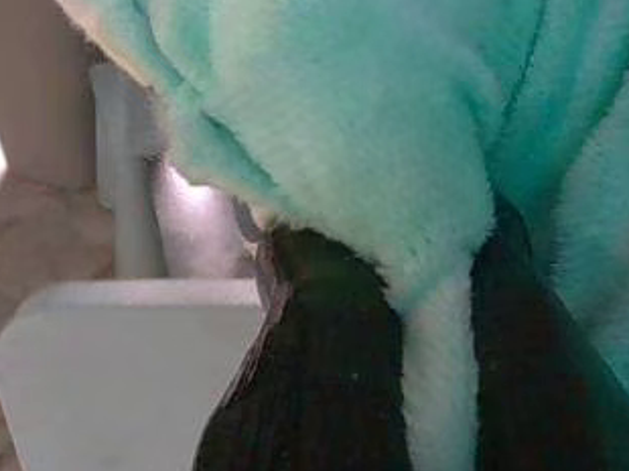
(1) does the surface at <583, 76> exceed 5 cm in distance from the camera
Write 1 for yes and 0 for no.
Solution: 1
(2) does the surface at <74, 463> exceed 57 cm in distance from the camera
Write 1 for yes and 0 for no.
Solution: 0
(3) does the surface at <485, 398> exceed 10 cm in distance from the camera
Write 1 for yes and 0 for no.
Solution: 0
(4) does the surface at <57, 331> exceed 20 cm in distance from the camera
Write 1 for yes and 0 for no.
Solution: 1
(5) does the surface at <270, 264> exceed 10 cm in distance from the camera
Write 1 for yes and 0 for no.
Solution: 0
